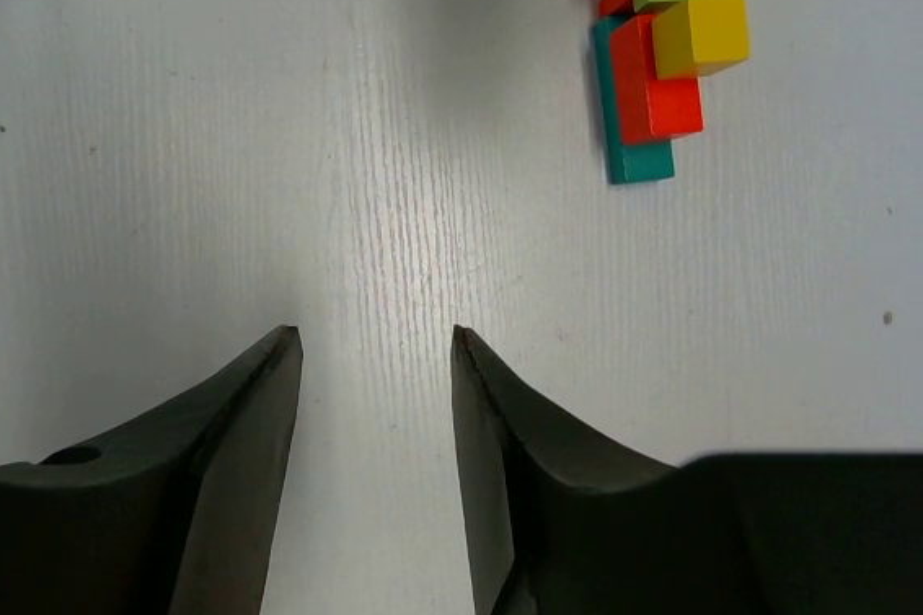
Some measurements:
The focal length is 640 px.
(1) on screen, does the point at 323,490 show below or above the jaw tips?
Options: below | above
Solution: below
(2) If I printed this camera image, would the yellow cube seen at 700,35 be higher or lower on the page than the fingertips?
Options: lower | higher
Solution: higher
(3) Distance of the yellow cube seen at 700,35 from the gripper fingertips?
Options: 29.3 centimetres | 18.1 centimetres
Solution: 18.1 centimetres
